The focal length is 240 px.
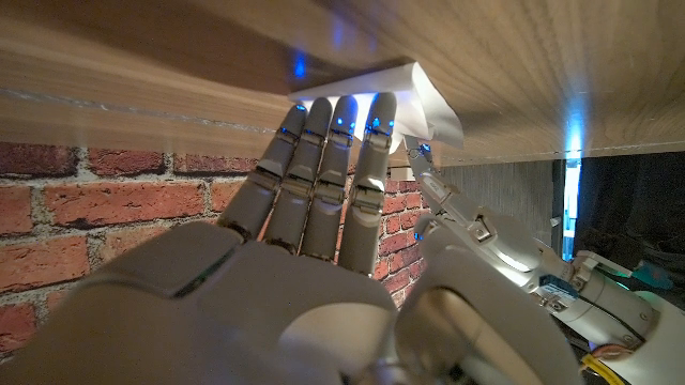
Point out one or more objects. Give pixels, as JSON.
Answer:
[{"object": "folded receipt paper", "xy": [412, 91]}]

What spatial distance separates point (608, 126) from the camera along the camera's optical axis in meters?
0.269

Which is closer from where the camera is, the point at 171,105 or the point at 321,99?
the point at 321,99

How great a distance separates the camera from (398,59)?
115mm

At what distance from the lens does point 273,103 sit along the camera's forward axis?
171 millimetres

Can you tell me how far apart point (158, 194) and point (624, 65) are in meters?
0.541

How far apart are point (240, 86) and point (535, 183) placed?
2.028m

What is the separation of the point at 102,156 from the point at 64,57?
340 mm

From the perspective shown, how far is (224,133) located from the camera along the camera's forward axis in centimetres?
26.4

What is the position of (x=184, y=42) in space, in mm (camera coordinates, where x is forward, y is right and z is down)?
(98, -67, -60)

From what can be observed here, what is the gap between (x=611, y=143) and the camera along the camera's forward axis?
1.272 feet

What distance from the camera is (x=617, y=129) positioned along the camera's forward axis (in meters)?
0.287

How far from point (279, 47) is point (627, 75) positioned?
7.65 inches

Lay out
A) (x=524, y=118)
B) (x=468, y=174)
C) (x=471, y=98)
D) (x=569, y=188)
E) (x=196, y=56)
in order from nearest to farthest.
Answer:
(x=196, y=56) < (x=471, y=98) < (x=524, y=118) < (x=569, y=188) < (x=468, y=174)

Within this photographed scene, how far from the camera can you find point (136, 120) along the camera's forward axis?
20.9 centimetres

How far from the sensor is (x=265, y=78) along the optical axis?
13.3 cm

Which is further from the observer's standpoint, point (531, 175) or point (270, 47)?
point (531, 175)

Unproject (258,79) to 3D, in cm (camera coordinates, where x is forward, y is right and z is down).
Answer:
(13.4, -5.0, -6.3)
